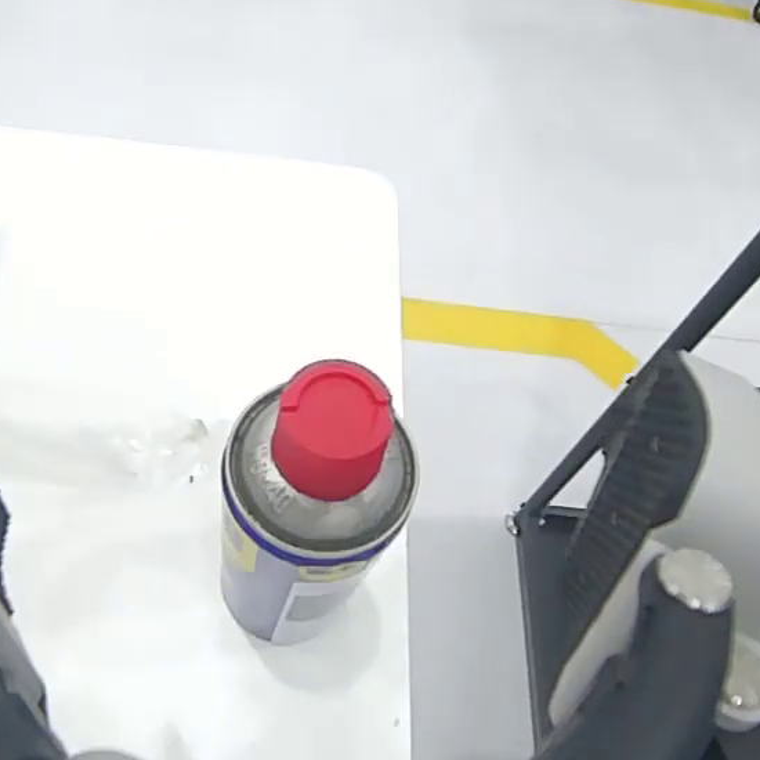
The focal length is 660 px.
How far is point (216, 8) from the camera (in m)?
1.859
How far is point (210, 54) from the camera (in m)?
1.735
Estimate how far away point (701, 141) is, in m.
1.704
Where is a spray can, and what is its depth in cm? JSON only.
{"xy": [322, 463], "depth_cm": 18.6}
